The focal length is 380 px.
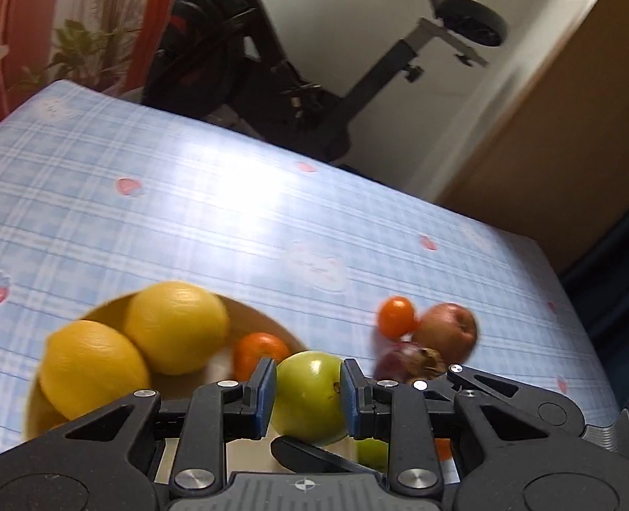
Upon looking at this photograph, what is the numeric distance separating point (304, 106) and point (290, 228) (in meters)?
0.553

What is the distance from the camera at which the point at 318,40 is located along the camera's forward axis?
3.727 feet

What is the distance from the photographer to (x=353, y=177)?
19.67 inches

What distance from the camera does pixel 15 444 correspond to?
0.143m

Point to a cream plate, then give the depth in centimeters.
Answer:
[263, 317], 24.9 centimeters

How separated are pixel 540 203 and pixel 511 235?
0.099 m

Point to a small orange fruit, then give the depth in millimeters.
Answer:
(396, 317), 309 millimeters

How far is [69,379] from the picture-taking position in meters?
0.145

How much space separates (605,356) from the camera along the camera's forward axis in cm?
55.4

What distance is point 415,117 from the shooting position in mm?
1199

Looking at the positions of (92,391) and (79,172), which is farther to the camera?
(79,172)

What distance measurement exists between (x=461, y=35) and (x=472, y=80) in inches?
11.89

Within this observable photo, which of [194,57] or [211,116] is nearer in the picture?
[194,57]

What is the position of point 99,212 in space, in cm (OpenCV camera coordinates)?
(-17.8, -3.8, 27.7)

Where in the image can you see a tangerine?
(261, 353)

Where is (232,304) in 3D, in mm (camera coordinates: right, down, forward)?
(-55, 32, 246)

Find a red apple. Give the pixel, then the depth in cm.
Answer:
(445, 332), 29.0 cm

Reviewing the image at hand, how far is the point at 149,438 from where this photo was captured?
7.4cm

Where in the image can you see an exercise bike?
(263, 62)

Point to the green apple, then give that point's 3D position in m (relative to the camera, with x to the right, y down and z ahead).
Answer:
(311, 411), at (-0.001, 0.061, 0.140)

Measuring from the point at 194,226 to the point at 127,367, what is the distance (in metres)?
0.172

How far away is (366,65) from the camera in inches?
45.07

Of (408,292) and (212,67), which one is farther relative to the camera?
(212,67)
